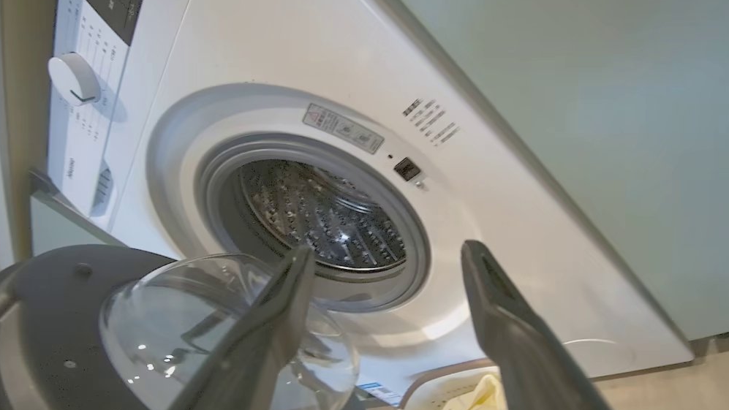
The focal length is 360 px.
<question>Camera distance of the spot at <539, 177>, in cm? Round it.</question>
<answer>30</answer>
<question>Work out how far the spot at <567, 125> is from the camera's viewpoint. (in cm) Round it.</question>
<answer>26</answer>
<question>farther from camera: the spot at <641, 295> than the spot at <493, 134>? Reply YES or NO.</question>
<answer>YES</answer>
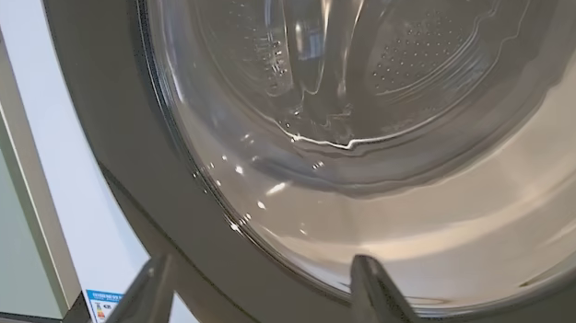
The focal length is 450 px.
<question>Camera distance of the spot at <338, 21>, in cm? Round it.</question>
<answer>36</answer>
<question>Work out how far the spot at <353, 94> is from the camera's viewpoint. (in cm) Round it.</question>
<answer>39</answer>
